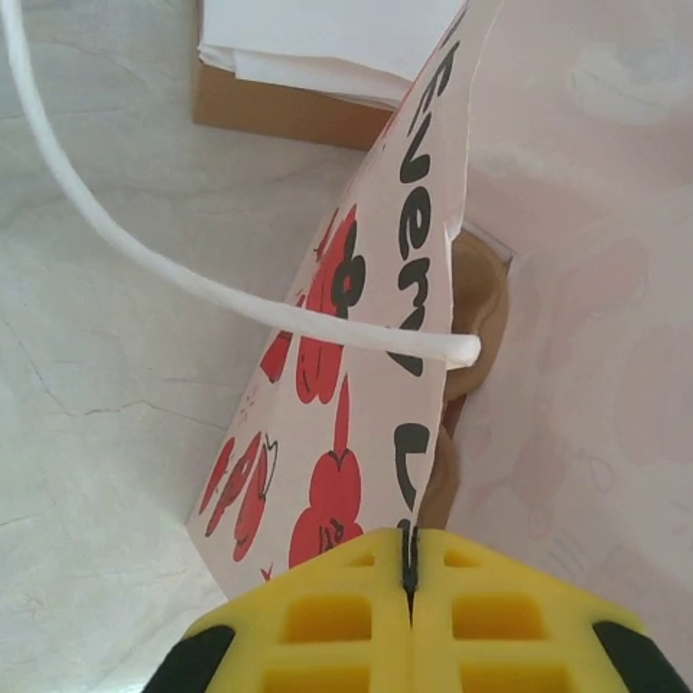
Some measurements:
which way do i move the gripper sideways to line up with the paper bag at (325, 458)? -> Left
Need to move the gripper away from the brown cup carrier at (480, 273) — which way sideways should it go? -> Left
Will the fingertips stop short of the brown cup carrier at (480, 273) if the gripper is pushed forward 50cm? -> No
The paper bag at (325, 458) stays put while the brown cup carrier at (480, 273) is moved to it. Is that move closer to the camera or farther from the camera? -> Closer
